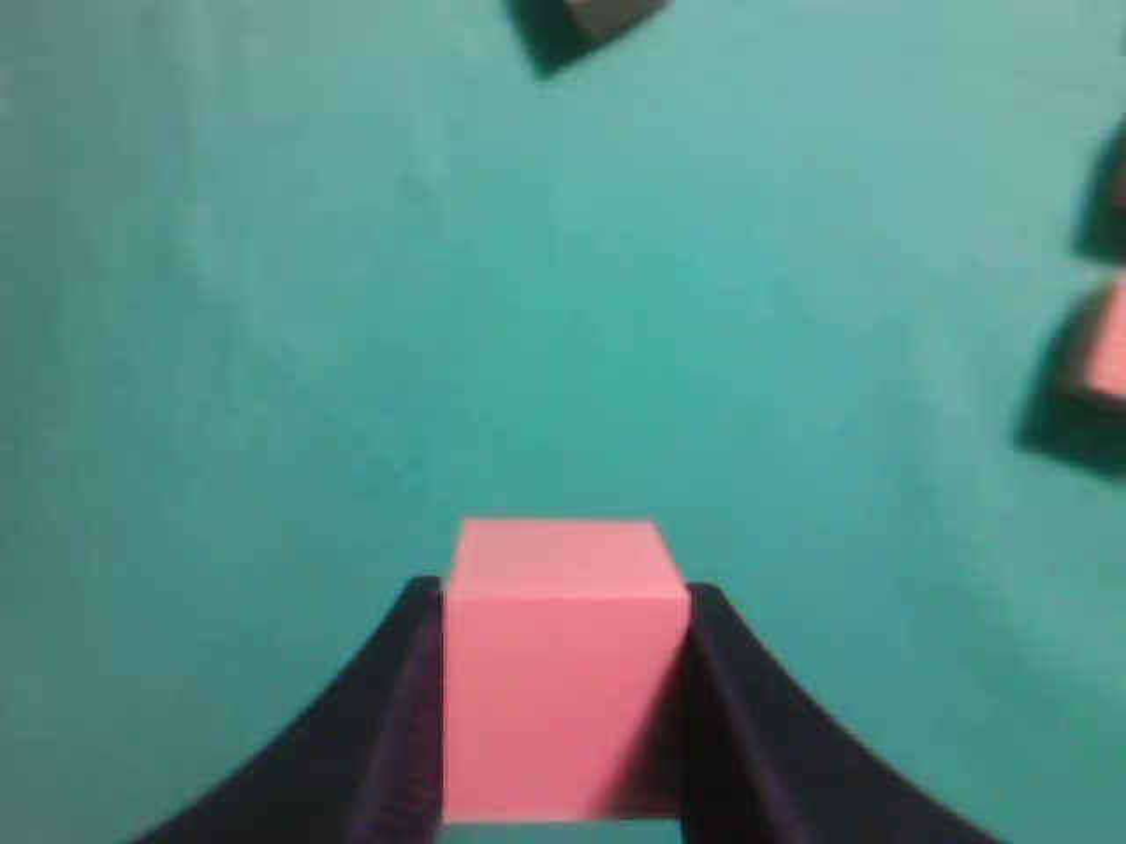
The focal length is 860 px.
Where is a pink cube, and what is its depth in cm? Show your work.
Pixel: (565, 611)
Endpoints: (446, 671), (676, 671)
Span in pixels = 676 - 446 = 230 px
Real span ≈ 2.8 cm
Distance = focal length × real span / span in pixels = 860 × 2.8 / 230 = 10.5 cm
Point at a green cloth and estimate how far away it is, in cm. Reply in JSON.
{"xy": [358, 282], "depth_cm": 29.8}
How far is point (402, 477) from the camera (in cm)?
29.3
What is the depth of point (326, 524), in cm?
29.9
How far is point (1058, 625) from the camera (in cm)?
24.9
